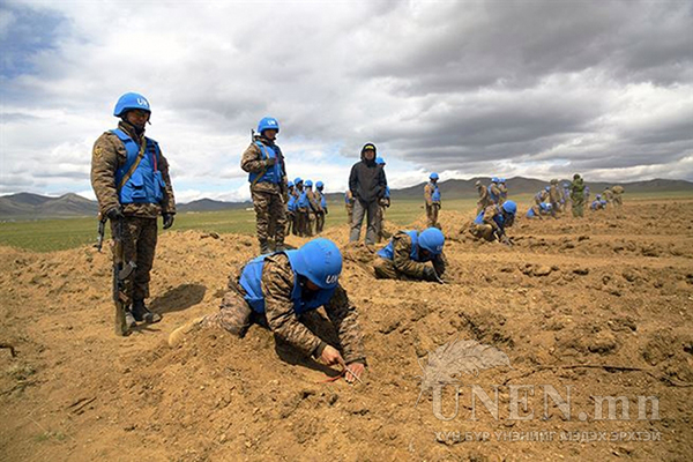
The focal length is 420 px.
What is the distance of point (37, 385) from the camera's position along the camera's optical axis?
3744 mm

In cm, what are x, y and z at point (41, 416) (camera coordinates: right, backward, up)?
(-235, -324, -143)

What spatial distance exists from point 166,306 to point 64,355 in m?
1.84

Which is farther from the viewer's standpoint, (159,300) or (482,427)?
(159,300)

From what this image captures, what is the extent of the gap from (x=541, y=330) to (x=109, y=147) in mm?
5098

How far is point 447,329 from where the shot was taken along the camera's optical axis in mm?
4469

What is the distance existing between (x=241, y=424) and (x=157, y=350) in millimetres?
1443

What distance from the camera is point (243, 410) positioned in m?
3.05

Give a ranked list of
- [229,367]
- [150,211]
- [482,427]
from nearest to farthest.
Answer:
[482,427]
[229,367]
[150,211]

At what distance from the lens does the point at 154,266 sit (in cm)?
767

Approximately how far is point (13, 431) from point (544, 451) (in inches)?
145

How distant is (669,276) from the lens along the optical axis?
273 inches

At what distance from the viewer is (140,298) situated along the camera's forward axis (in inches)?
211

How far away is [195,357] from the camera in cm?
361

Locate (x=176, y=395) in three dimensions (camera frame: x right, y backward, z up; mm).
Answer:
(-1318, -3260, -1273)

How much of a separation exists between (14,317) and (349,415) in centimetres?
522

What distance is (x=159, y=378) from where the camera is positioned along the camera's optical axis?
3.49 m

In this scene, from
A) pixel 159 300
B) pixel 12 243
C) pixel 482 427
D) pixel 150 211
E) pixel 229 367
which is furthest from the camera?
pixel 12 243

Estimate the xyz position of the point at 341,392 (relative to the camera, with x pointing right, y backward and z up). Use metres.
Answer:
(-0.04, -3.31, -1.27)

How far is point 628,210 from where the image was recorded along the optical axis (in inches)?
1044

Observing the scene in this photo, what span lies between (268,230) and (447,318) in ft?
12.7

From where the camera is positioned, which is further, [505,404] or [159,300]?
[159,300]

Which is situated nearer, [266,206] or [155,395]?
[155,395]
